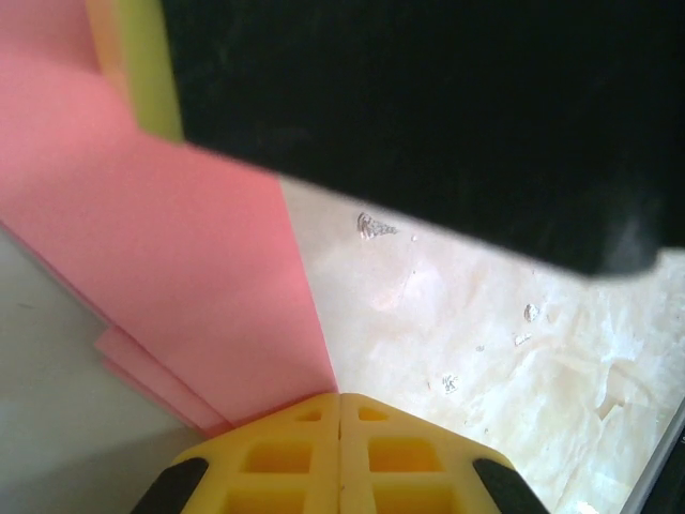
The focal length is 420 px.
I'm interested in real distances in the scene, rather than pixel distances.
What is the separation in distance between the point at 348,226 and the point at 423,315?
0.115 ft

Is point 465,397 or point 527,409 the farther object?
point 527,409

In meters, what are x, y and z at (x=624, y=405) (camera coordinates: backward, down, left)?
(-0.214, 0.074, -0.149)

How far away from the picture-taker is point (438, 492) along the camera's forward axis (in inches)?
2.27

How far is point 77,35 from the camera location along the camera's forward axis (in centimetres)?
6.1

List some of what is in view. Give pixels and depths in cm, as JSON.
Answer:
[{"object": "paper", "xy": [182, 267], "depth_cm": 7.3}]

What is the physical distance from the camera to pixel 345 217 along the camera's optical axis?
0.309ft

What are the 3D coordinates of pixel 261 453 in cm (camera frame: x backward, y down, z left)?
(-7.1, 3.3, 1.2)

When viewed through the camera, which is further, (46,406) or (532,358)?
(532,358)

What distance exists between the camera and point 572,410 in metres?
0.176

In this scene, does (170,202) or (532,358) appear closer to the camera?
(170,202)

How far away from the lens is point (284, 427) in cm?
7.4

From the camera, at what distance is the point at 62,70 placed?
0.197ft

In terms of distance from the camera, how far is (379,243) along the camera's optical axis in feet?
0.332

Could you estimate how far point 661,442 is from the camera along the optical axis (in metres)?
0.261

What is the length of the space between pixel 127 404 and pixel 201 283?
2.3cm
